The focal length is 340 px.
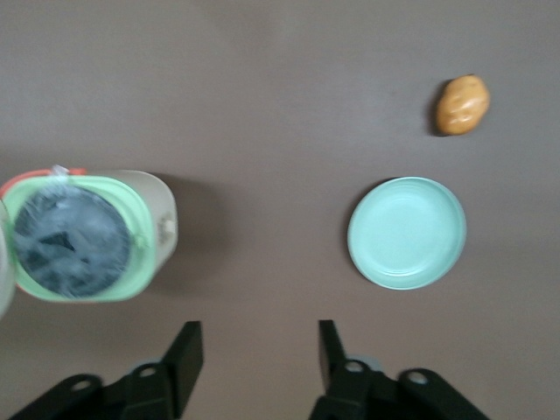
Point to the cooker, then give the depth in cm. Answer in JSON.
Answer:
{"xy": [87, 235], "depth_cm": 39.5}

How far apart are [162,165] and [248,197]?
0.152 metres

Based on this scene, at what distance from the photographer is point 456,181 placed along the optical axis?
22.83 inches

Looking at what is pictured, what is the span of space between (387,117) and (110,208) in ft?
1.427

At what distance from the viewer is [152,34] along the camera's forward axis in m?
0.523

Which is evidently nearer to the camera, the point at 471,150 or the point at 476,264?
the point at 471,150

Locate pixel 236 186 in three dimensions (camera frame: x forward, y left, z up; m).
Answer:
(0.572, 0.080, 0.040)

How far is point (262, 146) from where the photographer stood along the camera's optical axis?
56.0 cm

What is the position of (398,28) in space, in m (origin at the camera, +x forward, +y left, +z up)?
(0.530, -0.182, 0.289)

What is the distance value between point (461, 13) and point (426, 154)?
22.4 centimetres

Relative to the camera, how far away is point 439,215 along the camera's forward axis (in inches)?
22.89

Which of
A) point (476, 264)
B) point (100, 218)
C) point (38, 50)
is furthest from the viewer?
point (476, 264)

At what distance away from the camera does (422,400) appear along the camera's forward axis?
0.088 meters

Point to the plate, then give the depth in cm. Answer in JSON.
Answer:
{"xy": [408, 232], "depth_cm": 58.7}

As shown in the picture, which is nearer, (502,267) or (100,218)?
(100,218)

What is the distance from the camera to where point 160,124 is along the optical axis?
0.549 meters

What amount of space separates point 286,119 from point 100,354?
0.549m

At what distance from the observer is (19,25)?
1.689 ft

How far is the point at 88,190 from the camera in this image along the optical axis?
390 mm
